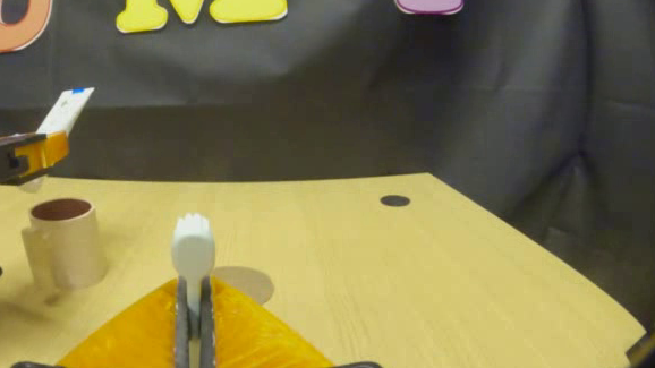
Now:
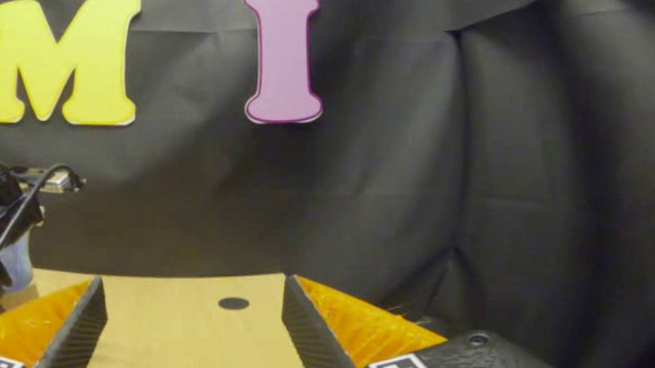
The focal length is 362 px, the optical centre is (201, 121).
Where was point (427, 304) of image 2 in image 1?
[555, 211]
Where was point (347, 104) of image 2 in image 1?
[480, 2]
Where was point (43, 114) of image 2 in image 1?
[189, 17]
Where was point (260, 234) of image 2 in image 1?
[414, 130]
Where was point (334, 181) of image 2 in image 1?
[479, 76]
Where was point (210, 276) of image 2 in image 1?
[365, 176]
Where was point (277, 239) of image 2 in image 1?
[430, 132]
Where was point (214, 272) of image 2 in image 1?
[370, 171]
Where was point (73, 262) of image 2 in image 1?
[230, 170]
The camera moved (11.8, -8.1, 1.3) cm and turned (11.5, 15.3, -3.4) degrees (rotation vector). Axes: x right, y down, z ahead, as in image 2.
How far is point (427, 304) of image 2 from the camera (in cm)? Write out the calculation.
In image 1: (555, 211)
Lens distortion: too large to triangulate
Estimated depth ≈ 63.8 cm
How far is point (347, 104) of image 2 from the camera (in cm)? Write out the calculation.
In image 1: (480, 2)
Lens distortion: too large to triangulate
Estimated depth ≈ 66.1 cm
